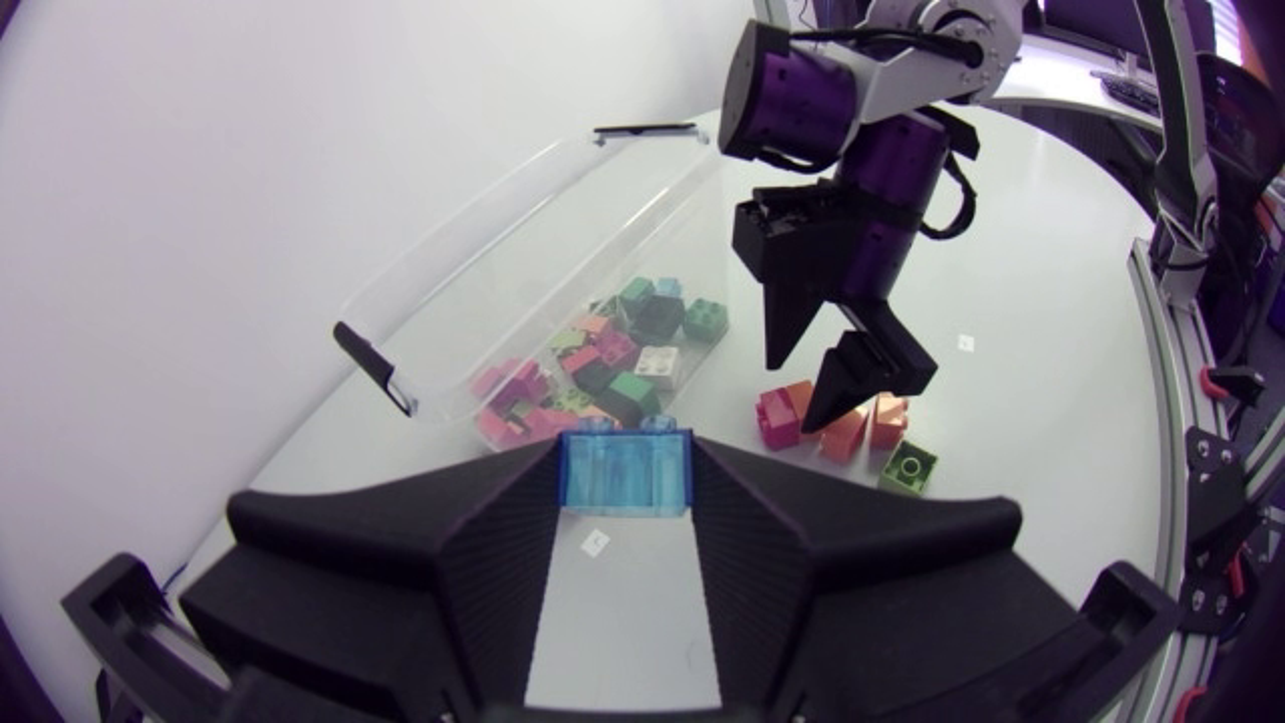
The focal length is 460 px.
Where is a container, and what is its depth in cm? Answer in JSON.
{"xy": [502, 217], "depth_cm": 37.7}
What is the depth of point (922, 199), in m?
0.19
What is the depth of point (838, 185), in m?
0.21
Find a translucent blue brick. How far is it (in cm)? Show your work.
Location: (629, 474)
Edges: (625, 430), (625, 517)
Span in the image = 517 - 430 = 87 px
Physical span ≈ 2.1 cm
Depth = focal length · physical span / span in the image = 460 · 2.1 / 87 = 11.1 cm
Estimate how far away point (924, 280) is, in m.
0.38
